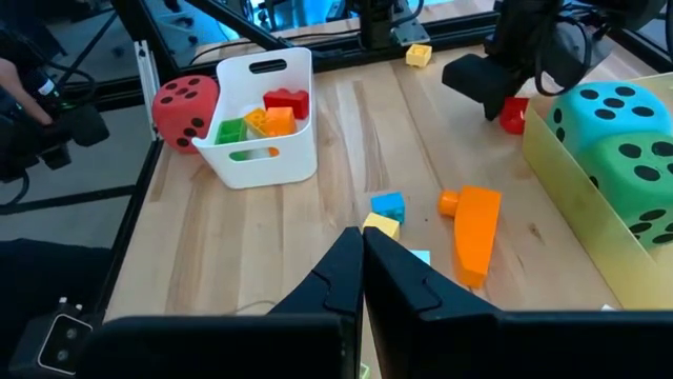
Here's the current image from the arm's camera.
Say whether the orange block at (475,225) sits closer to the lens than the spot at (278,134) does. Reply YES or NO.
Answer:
YES
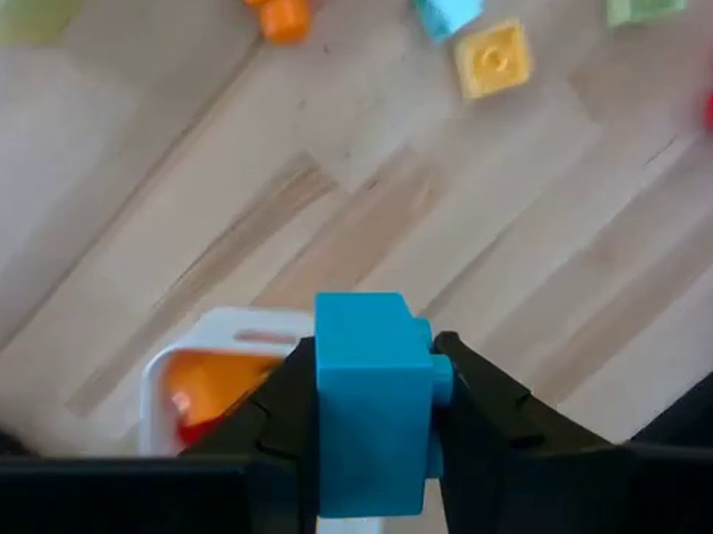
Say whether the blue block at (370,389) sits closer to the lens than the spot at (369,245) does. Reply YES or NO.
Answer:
YES
